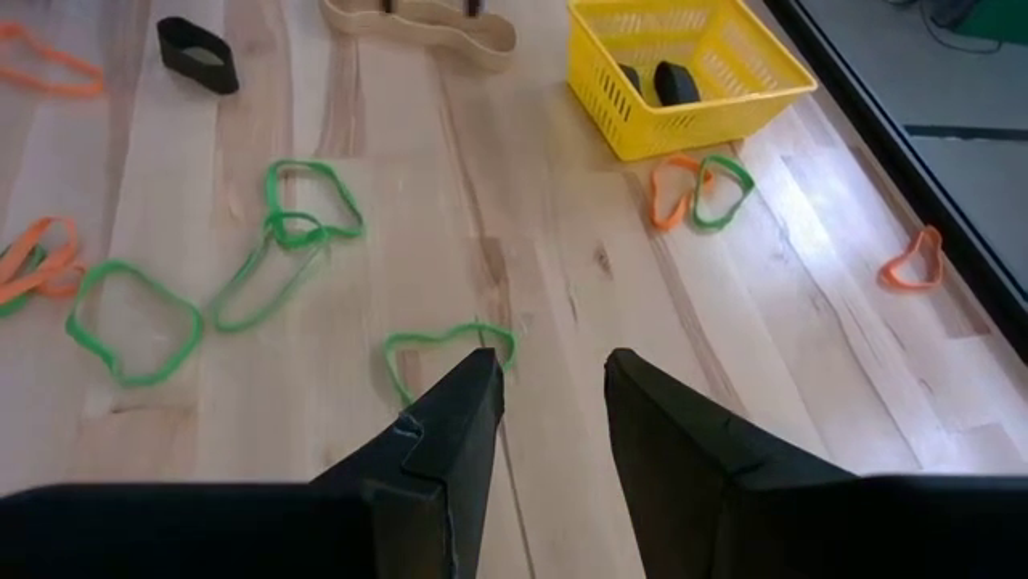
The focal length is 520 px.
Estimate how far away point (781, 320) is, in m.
0.321
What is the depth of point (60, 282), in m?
0.242
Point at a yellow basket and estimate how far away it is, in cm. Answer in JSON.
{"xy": [704, 34], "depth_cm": 41.8}
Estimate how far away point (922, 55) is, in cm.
246.2
